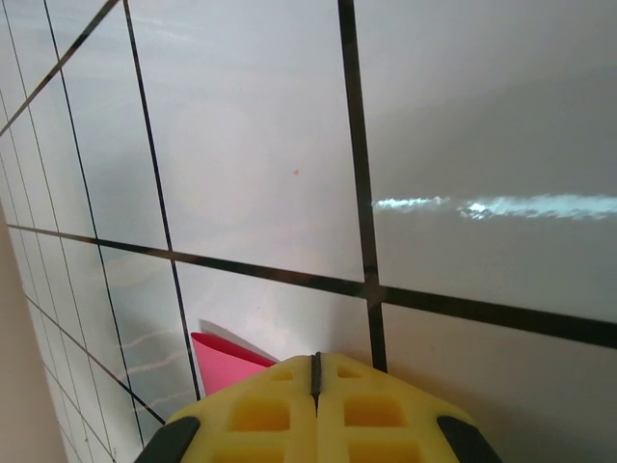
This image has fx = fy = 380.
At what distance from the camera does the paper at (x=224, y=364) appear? approx. 13.5 centimetres
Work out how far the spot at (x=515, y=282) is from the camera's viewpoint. approx. 6.2 centimetres
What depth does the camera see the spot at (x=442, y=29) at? approx. 6.2 centimetres
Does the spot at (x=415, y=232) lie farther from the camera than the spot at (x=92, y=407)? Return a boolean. false
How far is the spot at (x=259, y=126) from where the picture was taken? approx. 9.9 centimetres
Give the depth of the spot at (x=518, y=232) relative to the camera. approx. 6.0 centimetres
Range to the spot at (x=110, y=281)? approx. 22.4 centimetres
